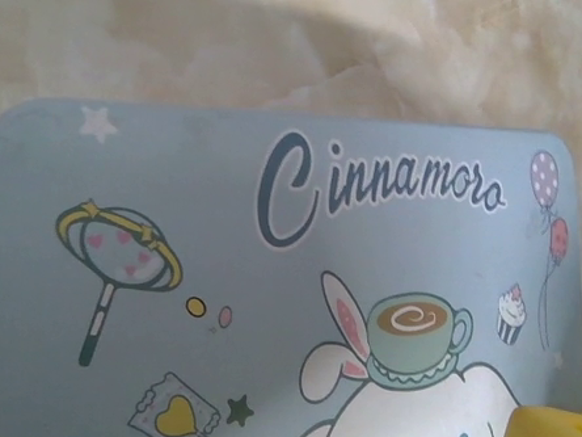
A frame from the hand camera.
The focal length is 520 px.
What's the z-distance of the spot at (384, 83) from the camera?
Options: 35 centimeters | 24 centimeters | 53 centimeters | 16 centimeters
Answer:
24 centimeters
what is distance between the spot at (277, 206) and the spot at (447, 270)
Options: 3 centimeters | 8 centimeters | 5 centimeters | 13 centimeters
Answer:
5 centimeters
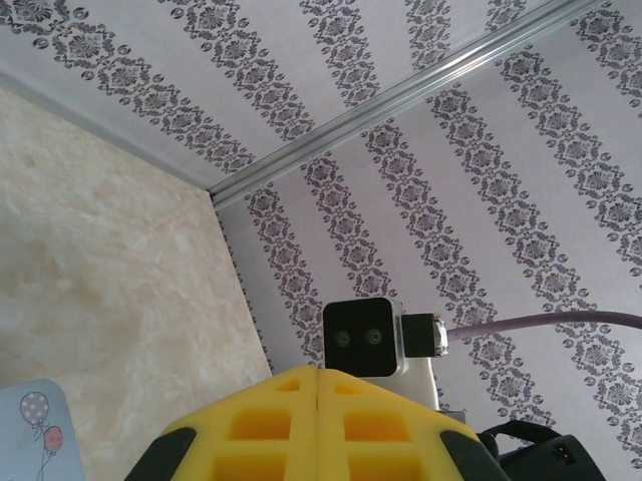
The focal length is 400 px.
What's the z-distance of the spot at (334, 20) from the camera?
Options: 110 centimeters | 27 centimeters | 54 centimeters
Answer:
54 centimeters
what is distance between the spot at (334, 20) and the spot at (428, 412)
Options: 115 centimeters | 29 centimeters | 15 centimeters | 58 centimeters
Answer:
58 centimeters
